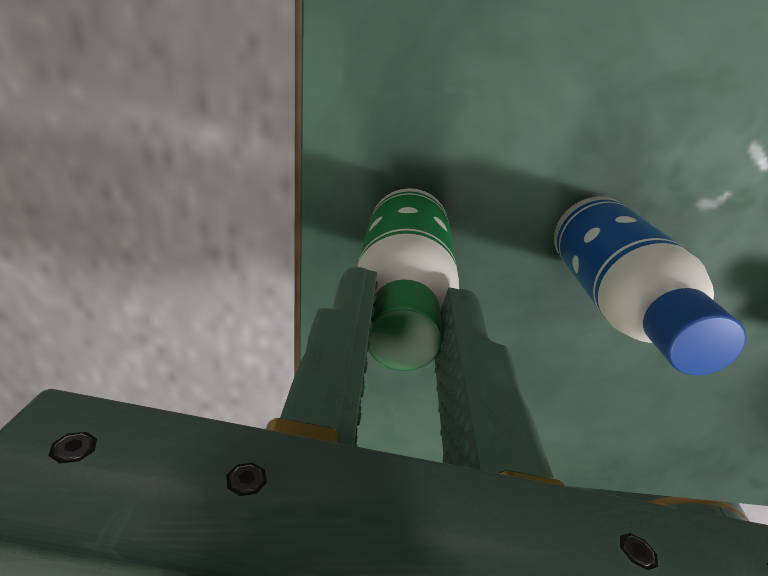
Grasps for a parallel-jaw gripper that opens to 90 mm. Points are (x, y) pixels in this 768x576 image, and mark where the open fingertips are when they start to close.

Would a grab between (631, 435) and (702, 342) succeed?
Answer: No

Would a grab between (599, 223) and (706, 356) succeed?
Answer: Yes

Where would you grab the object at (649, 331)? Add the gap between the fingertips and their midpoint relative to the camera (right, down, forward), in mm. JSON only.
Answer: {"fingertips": [[601, 368], [732, 216]], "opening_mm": 71, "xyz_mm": [102, 4, 171]}

